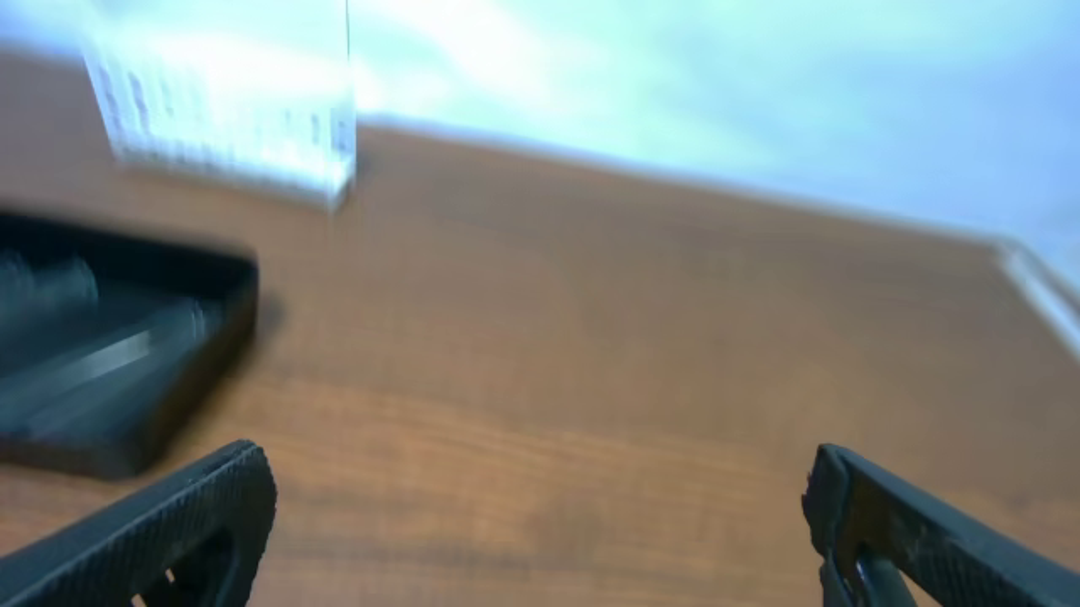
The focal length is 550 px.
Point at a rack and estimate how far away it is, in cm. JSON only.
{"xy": [223, 105], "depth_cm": 40.2}
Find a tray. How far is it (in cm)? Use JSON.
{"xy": [105, 375], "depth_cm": 27.7}
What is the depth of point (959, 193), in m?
0.60
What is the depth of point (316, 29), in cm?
53.5
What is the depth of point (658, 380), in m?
0.35
